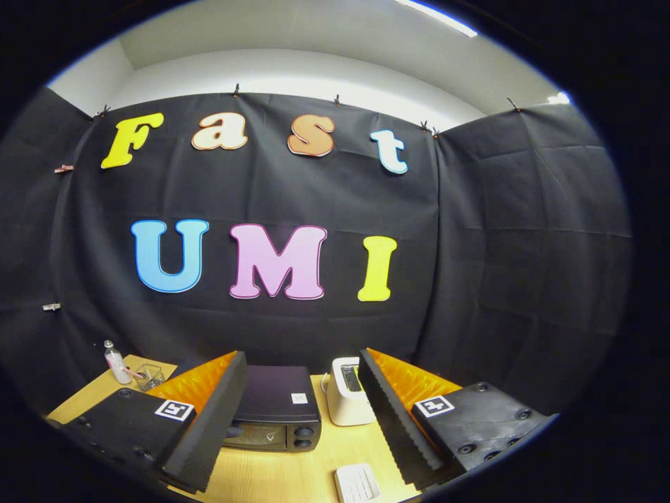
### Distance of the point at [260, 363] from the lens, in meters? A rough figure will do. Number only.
0.81

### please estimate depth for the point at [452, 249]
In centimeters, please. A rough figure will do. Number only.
107

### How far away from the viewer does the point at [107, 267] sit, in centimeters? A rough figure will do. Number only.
58

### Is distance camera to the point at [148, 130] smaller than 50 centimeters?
No

